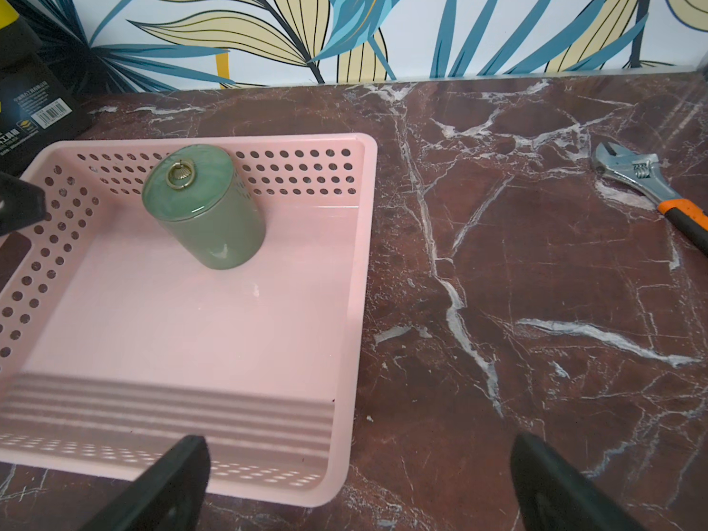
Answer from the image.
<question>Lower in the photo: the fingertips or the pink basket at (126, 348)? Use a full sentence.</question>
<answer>The fingertips are lower in the photo.</answer>
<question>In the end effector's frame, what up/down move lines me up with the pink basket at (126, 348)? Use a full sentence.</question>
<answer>The up/down move of the end effector in its own frame that lines it up with the pink basket at (126, 348) is 4.3 inches down.</answer>
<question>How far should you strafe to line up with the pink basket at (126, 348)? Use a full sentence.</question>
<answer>Compared with the fingertips, the pink basket sits off to the side by 8.6 inches to the left.</answer>
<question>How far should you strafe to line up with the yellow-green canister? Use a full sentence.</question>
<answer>Compared with the fingertips, the yellow-green canister sits off to the side by 5.2 inches to the left.</answer>
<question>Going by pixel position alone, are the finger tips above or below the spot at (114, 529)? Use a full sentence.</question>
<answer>The finger tips appear above the spot at (114, 529) in the camera image.</answer>
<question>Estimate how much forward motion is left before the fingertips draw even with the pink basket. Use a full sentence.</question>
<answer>Moving straight along its axis, the tool tip reaches the level of the pink basket after 6.8 inches.</answer>
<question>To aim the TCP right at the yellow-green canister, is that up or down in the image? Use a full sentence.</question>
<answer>In this camera frame, the fingers aim at the yellow-green canister once they move up.</answer>
